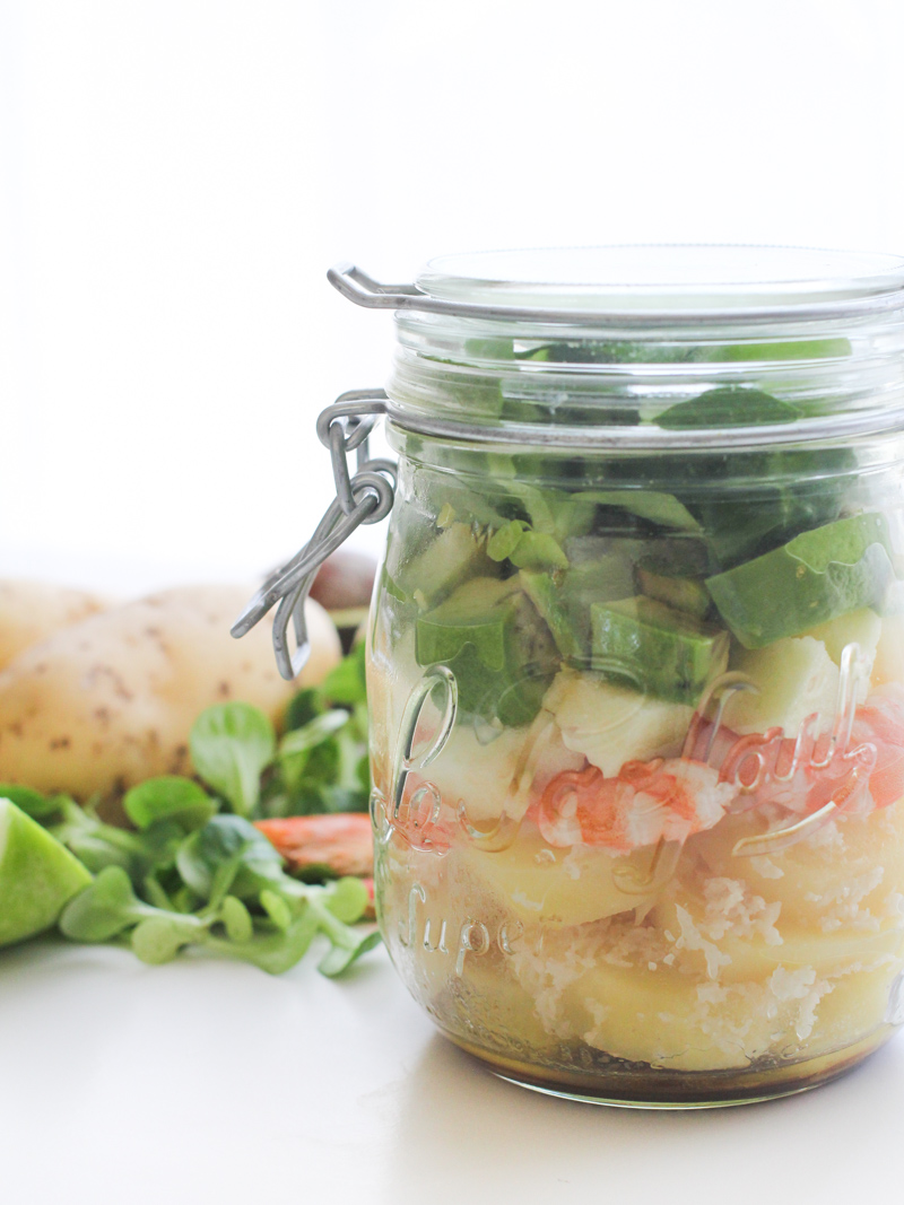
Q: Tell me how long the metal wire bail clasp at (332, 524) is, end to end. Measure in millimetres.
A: roughly 54 millimetres
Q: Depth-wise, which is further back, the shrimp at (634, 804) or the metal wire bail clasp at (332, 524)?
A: the metal wire bail clasp
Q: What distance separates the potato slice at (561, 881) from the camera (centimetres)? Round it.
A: roughly 31 centimetres
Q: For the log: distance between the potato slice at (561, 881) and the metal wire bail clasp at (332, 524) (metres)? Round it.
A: roughly 0.08 metres
